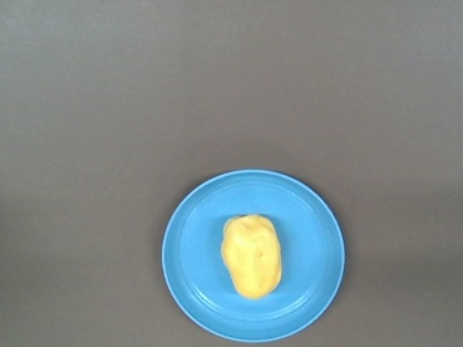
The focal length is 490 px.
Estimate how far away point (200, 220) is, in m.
0.535
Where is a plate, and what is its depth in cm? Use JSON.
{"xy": [309, 233], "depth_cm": 53.4}
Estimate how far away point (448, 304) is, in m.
0.557
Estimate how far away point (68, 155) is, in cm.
52.9
